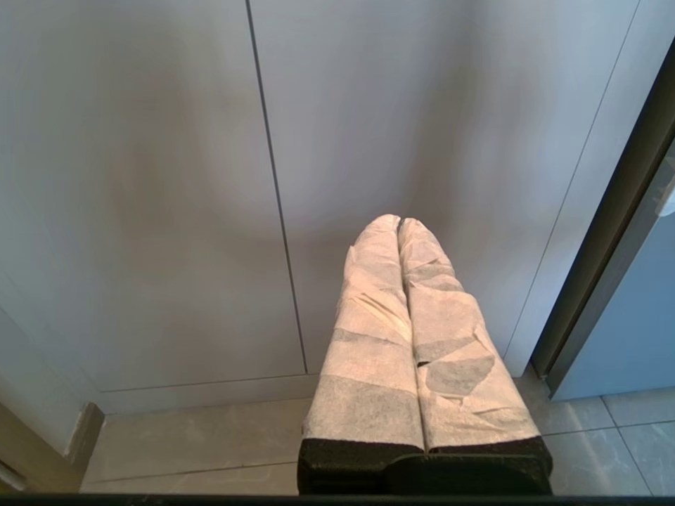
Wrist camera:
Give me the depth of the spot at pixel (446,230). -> 755 millimeters, roughly.
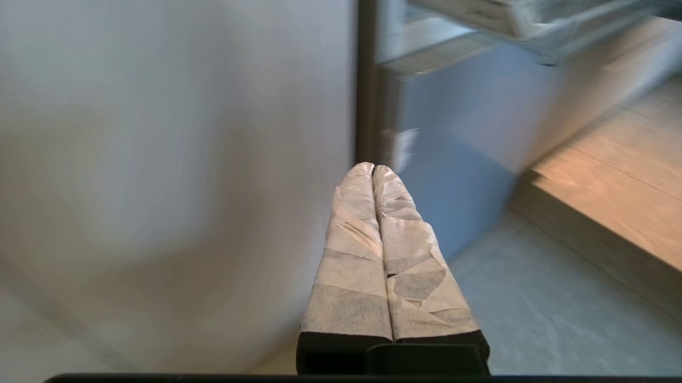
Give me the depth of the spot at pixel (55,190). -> 401 millimeters, roughly.
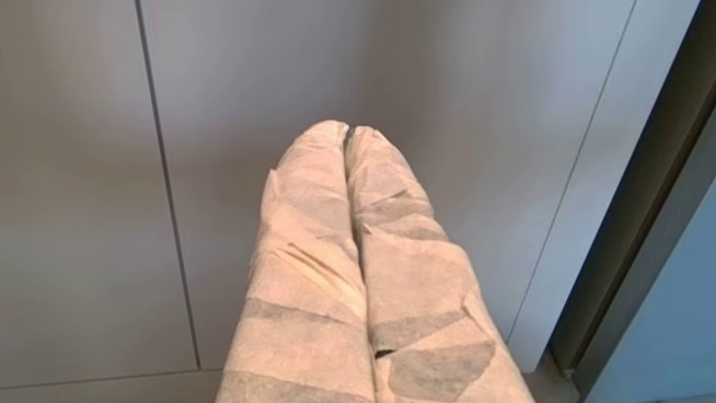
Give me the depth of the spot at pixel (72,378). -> 939 millimeters, roughly.
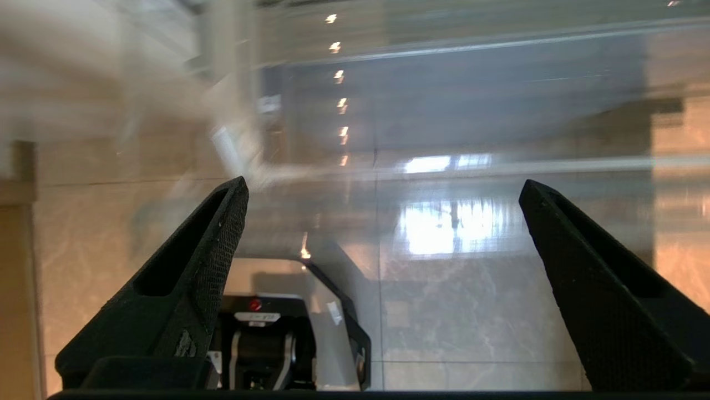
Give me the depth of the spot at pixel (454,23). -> 354 millimeters, roughly.
